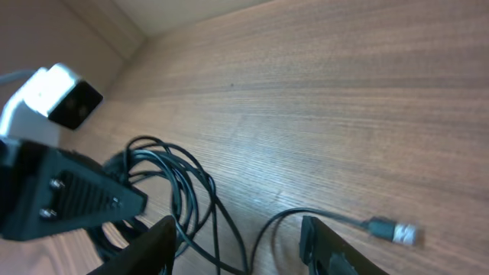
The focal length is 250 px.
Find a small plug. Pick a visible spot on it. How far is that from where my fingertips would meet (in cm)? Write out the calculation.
Where the fingertips would meet: at (241, 228), depth ≈ 9.5 cm
Small plug: at (384, 228), depth ≈ 18.7 cm
Forward = object depth - fingertip depth = 18.7 - 9.5 = 9.2 cm
Right of the fingertips ≈ 10.9 cm
Down from the fingertips ≈ 3.5 cm
Straight-line distance = √(forward² + right² + down²) = √(9.2² + 10.9² + 3.5²) = 14.7 cm
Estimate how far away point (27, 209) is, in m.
0.169
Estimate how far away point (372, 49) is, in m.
0.295
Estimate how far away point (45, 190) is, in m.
0.174
